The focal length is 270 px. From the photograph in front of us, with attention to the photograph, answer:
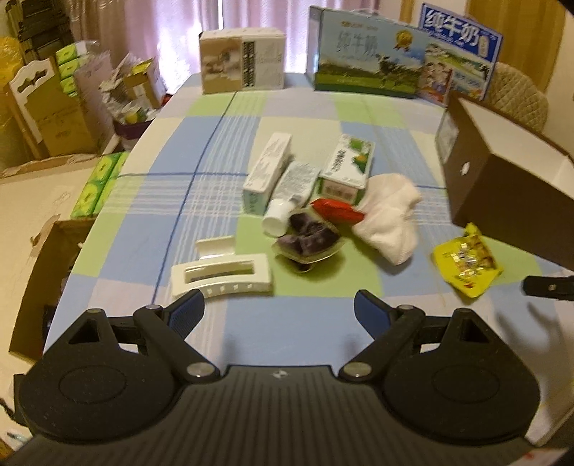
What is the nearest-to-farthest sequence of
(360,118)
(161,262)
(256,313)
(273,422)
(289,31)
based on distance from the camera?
(273,422), (256,313), (161,262), (360,118), (289,31)

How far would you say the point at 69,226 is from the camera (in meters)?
0.488

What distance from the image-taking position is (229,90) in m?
0.532

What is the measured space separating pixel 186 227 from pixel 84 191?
52.8 cm

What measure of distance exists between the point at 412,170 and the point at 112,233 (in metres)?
0.439

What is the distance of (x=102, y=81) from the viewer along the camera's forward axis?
85.3 centimetres

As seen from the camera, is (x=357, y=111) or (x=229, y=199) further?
(x=357, y=111)

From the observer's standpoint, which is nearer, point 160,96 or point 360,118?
point 360,118

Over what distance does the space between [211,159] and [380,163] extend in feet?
0.840

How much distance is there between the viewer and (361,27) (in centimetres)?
43.7

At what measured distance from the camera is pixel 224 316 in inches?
8.90

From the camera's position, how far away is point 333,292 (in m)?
0.246

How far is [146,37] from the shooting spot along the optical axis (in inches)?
44.17

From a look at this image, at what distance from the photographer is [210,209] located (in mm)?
311

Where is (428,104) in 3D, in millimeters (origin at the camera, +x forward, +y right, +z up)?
(587, 398, 335)

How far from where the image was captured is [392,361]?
6.4cm

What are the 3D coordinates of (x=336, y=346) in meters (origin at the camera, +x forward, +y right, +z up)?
(0.211, 0.048, -0.102)

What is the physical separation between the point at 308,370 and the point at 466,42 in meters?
0.775

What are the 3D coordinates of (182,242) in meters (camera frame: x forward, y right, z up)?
(0.279, -0.106, -0.015)

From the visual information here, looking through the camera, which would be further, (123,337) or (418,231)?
(418,231)

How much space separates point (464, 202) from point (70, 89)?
123.8 cm

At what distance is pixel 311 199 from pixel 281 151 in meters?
0.071

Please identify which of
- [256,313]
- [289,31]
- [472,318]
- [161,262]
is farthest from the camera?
[289,31]
